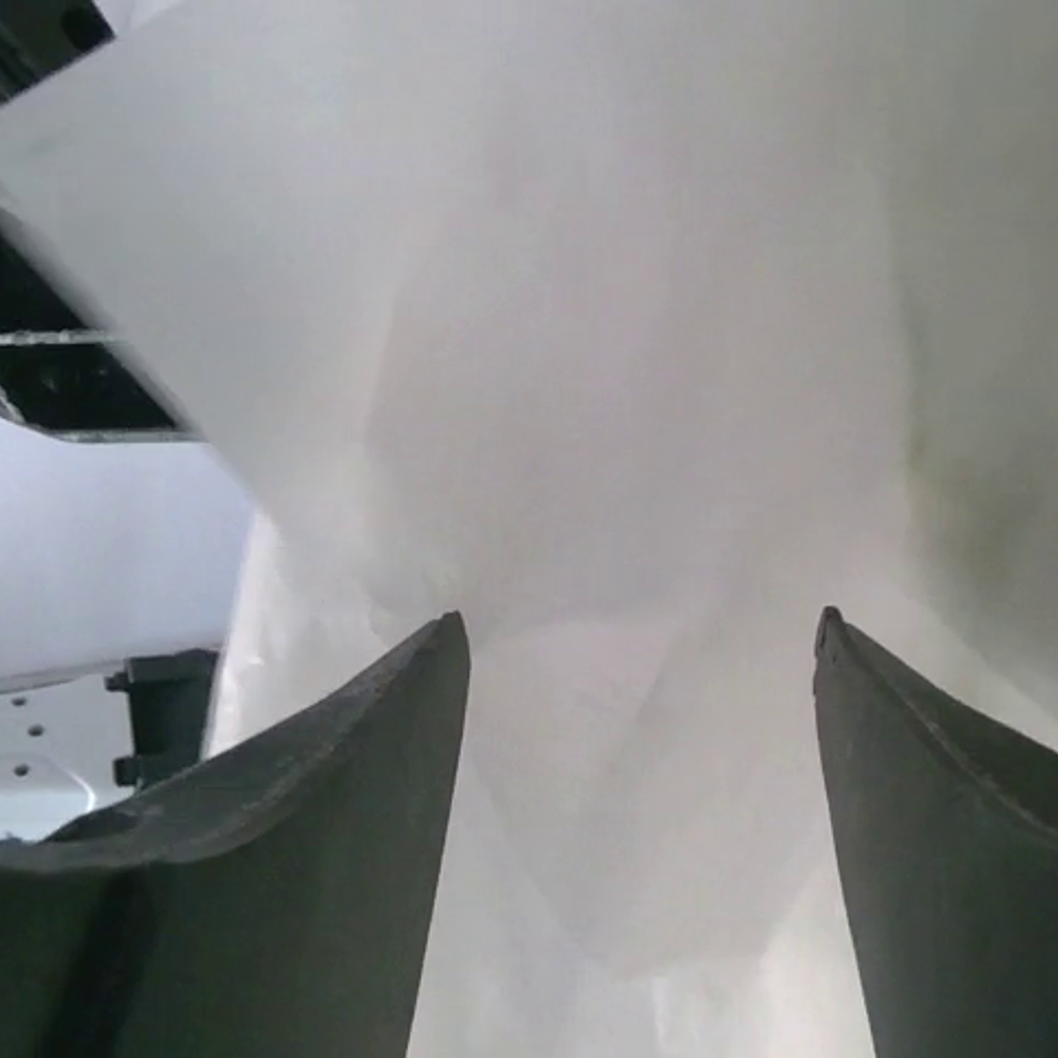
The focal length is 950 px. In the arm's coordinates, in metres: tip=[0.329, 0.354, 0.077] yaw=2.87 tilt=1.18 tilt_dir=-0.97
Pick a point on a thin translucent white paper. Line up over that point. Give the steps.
Thin translucent white paper: pixel (1001, 320)
Spot straight below the gripper: (937, 580)
Gap right in the image ≈ 0.007 m
Gap up in the image ≈ 0.048 m
Image right, in the arm's axes = (cos(yaw), sin(yaw)) = (cos(2.87), sin(2.87)) = (-0.963, 0.268)
Image up, in the arm's axes = (-sin(yaw), cos(yaw)) = (-0.268, -0.963)
Move = gap right * image right + gap up * image up = 0.007 * (-0.963, 0.268) + 0.048 * (-0.268, -0.963) = (-0.020, -0.044) m
Target = tip + move = (0.329, 0.354) + (-0.020, -0.044) = (0.309, 0.310) m
Distance to move = sqrt((-0.020)^2 + (-0.044)^2) = 0.048 m
Lined up already (within 0.02 m)? 0.048 >= 0.02, so no
